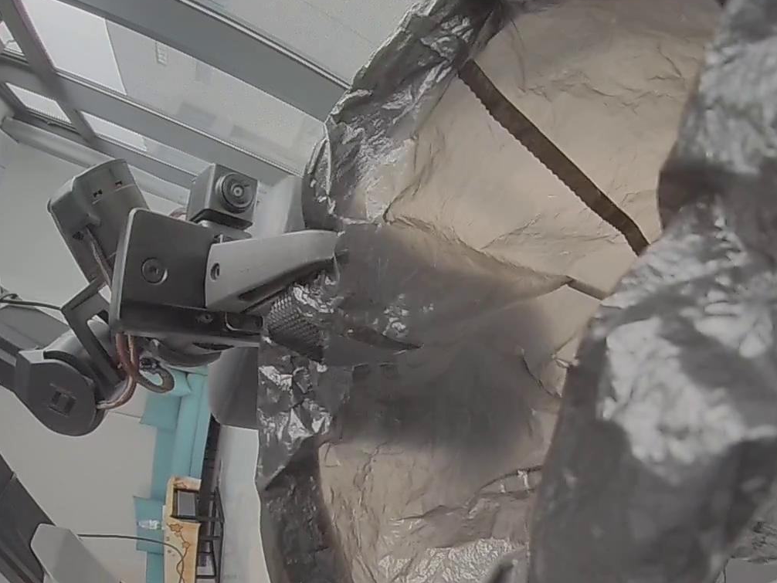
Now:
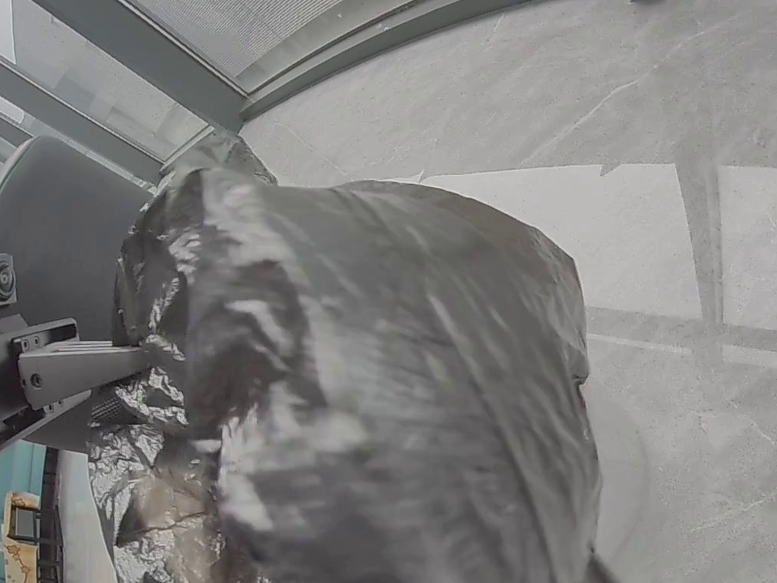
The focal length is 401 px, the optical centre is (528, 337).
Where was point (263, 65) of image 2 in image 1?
hidden
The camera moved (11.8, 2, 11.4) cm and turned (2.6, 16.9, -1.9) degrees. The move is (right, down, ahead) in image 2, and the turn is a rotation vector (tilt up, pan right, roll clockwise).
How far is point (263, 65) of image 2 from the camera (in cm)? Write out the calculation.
Match in image 1: hidden, so can't triangulate
Depth by eye ≈ 99.0 cm
